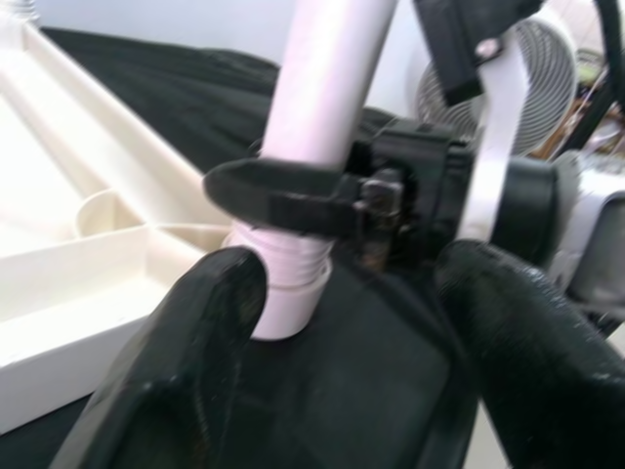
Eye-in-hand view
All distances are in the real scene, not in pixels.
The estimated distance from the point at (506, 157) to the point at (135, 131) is 22.7 cm.
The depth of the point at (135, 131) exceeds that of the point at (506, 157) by 13.6 cm.
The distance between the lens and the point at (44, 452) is 12.6 cm.
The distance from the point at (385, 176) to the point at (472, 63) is 4.1 cm.
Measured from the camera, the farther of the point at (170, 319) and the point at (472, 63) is the point at (472, 63).
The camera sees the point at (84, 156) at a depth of 22.5 cm.
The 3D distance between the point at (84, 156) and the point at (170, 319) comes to 20.2 cm.
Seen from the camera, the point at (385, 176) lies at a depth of 12.7 cm.
